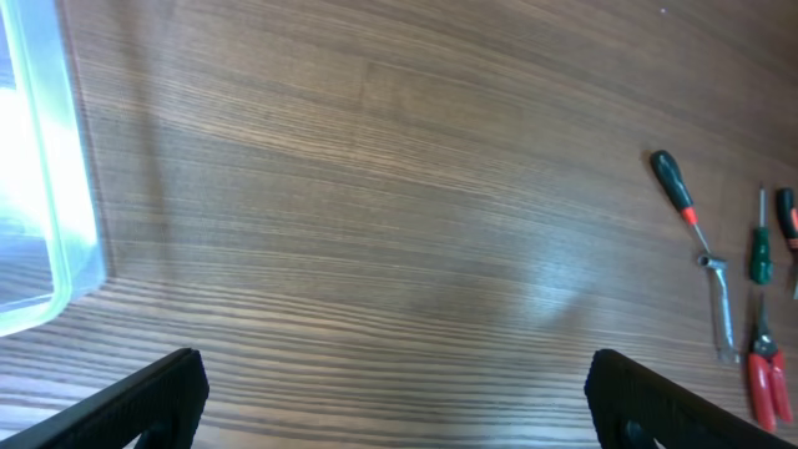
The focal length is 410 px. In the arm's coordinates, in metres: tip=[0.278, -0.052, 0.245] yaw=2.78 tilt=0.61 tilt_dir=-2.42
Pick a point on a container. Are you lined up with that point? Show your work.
Container: at (51, 250)
Spot straight below the gripper: (302, 286)
Gap right in the picture ≈ -0.179 m
Gap up in the picture ≈ 0.029 m
Picture right, in the arm's axes = (cos(yaw), sin(yaw)) = (cos(2.78), sin(2.78)) = (-0.935, 0.354)
Picture up, in the arm's axes = (-sin(yaw), cos(yaw)) = (-0.354, -0.935)
Move = gap right × picture right + gap up × picture up = -0.179 × (-0.935, 0.354) + 0.029 × (-0.354, -0.935) = (0.157, -0.090) m
Goal = tip + move = (0.278, -0.052) + (0.157, -0.090) = (0.435, -0.142) m
Distance to move = √(0.157² + (-0.090)²) = 0.181 m
Lined up (within 0.02 m)? 0.181 ≥ 0.02, so no
